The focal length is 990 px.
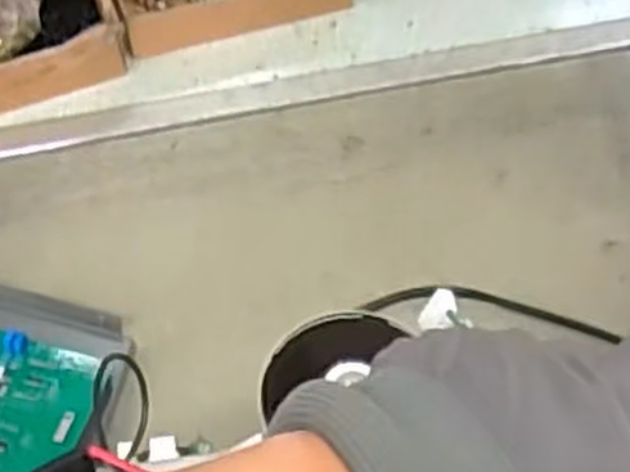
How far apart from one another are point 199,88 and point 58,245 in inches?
6.08

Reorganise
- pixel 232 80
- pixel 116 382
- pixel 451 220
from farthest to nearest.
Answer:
pixel 232 80 > pixel 451 220 > pixel 116 382

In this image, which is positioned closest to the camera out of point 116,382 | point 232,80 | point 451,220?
point 116,382

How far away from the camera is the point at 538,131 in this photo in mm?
672

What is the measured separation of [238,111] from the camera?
0.690 m

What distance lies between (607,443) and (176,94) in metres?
0.475

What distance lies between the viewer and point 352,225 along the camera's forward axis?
0.641m

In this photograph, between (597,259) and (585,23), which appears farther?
(585,23)

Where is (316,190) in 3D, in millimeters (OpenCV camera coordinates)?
(1, -30, 653)

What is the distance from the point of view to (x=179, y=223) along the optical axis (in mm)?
640

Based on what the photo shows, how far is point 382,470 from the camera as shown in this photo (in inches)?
10.11

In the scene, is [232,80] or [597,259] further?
[232,80]

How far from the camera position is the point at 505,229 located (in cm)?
63.6

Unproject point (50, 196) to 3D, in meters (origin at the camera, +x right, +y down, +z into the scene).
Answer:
(-0.176, -0.026, 0.652)

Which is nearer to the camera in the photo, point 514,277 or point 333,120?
point 514,277

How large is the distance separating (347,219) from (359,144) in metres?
0.058

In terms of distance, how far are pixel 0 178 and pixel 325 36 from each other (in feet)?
0.824

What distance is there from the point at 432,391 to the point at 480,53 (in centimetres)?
46.4

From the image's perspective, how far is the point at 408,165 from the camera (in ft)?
2.169

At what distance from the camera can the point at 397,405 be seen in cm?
27.6

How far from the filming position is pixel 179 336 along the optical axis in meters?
0.605

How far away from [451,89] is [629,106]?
11.8cm

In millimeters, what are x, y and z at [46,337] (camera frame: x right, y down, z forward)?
(-157, 60, 575)
